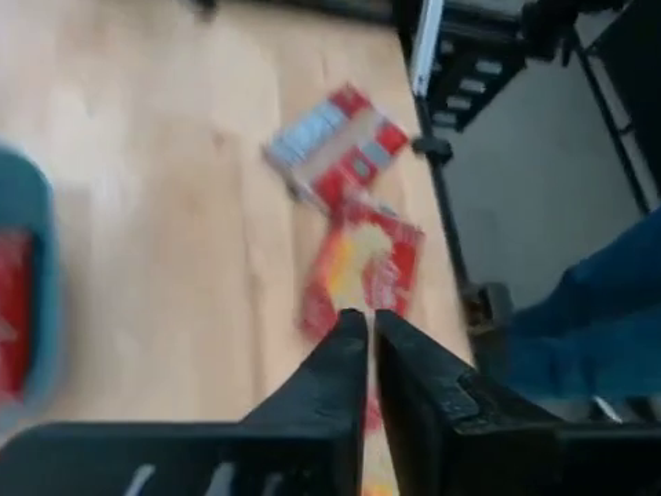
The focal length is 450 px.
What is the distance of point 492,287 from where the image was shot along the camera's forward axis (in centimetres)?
45.3

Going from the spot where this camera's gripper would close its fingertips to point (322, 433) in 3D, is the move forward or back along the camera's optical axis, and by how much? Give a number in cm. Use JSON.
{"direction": "back", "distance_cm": 7.5}

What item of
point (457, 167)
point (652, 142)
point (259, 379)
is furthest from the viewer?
point (652, 142)

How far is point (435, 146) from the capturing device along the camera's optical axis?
565mm

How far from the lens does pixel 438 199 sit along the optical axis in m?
0.542

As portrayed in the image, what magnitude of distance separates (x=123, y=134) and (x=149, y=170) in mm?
48

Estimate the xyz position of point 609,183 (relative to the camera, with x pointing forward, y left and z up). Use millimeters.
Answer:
(1986, -1249, 287)

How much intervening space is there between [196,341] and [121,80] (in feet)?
0.946

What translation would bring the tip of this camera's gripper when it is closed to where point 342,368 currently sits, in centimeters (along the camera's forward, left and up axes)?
(-3.8, 0.8, 0.1)

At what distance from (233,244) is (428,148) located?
279 millimetres

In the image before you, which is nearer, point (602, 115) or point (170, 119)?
point (170, 119)

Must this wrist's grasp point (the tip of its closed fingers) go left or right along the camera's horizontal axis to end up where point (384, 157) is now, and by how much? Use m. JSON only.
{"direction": "right", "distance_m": 0.054}

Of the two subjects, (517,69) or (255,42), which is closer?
(255,42)

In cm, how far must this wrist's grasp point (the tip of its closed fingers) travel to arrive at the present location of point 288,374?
31.2

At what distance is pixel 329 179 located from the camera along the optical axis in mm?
487

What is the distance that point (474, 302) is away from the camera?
0.469 m

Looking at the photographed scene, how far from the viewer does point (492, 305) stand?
0.446 m

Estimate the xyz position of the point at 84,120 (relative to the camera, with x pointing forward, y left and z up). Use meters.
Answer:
(0.436, 0.242, 0.125)

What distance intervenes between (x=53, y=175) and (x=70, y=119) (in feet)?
0.213

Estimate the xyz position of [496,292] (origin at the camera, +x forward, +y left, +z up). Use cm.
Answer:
(45.0, -16.8, -4.5)

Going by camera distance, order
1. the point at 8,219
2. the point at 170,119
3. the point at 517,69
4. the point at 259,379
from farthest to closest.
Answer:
the point at 517,69, the point at 170,119, the point at 259,379, the point at 8,219

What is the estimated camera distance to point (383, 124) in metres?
0.543

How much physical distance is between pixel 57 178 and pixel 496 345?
1.481ft

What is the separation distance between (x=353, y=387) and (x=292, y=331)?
36.1 cm

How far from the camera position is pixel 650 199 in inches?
77.09

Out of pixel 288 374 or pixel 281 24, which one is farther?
pixel 281 24

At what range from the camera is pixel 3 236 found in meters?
0.333
